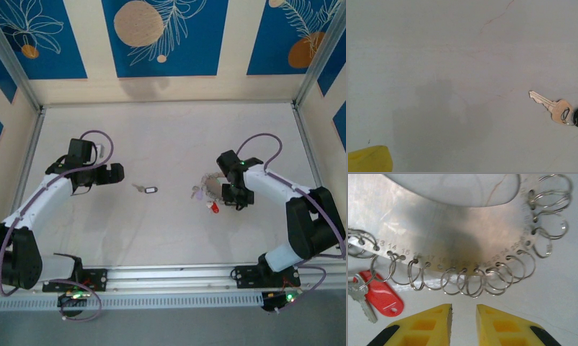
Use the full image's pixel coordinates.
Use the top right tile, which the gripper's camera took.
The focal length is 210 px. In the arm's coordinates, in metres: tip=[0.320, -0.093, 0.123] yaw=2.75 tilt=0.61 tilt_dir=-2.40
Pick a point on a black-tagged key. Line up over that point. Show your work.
Black-tagged key: at (569, 111)
Where the gripper would land: (463, 125)
Gap right in the image ≈ 0.113 m
Gap up in the image ≈ 0.010 m
Image right, in the arm's axes = (cos(yaw), sin(yaw)) = (cos(2.75), sin(2.75)) = (-0.924, 0.382)
Image up, in the arm's axes = (-sin(yaw), cos(yaw)) = (-0.382, -0.924)
Move = gap right · image right + gap up · image up = 0.113 · (-0.924, 0.382) + 0.010 · (-0.382, -0.924) = (-0.108, 0.034) m
New position = tip + move = (0.320, -0.093) + (-0.108, 0.034) = (0.212, -0.059) m
Distance to move = √((-0.108)² + 0.034²) = 0.113 m
Already lined up (within 0.02 m)? 0.113 ≥ 0.02, so no
